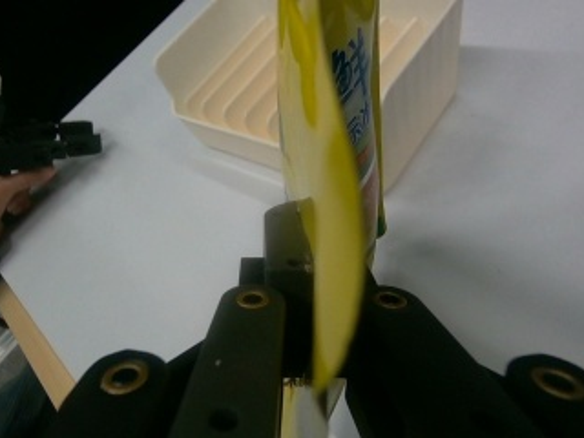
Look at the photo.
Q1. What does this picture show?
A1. A black gripper is holding a yellow package with blue lettering above a white table, with a cream-coloured ridged tray behind it.

Q2. Let me know the depth of point x=502, y=166. Measure in cm. Reply in plain English.
A2. From where the picture was taken, point x=502, y=166 is about 27.7 cm away.

Q3. How far away does point x=278, y=305 sit from the point where this was shot? Measure in cm. Reply in plain English.
A3. From where the picture was taken, point x=278, y=305 is about 7.2 cm away.

Q4. How far away from the viewer does the tray @ x=210, y=70 sit? Measure in cm. Reply in plain English.
A4. From where the picture was taken, the tray @ x=210, y=70 is about 39.0 cm away.

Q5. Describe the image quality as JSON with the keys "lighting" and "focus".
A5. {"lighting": "dim", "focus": "slightly soft"}

Q6. Which is closer to the camera if you compare point x=241, y=59 and point x=572, y=221? Reply in plain English.
A6. Comparing how far point x=241, y=59 and point x=572, y=221 are from the camera, the nearer is point x=572, y=221.

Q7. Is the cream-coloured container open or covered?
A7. It is open at the top.

